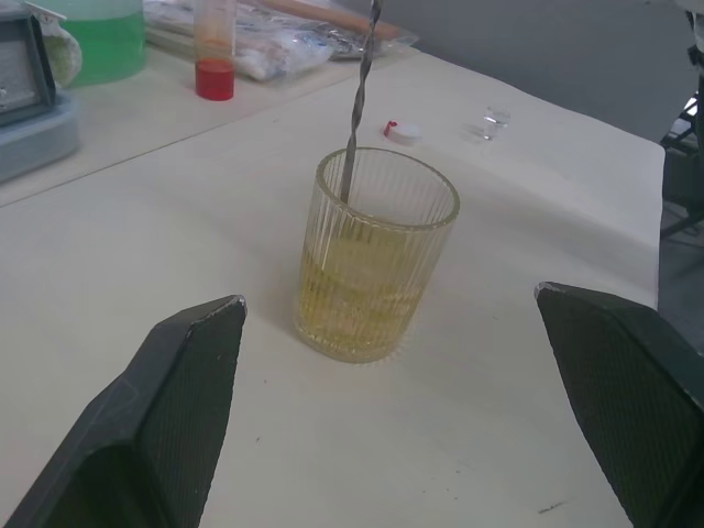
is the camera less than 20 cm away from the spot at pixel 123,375 Yes
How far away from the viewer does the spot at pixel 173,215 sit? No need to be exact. Looks like 28 cm.
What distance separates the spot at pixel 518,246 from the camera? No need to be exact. 33 cm from the camera.
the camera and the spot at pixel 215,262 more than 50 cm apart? No
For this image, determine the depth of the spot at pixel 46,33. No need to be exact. Maybe 33 cm.
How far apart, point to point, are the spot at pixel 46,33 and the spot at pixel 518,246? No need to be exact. 40 cm or so.
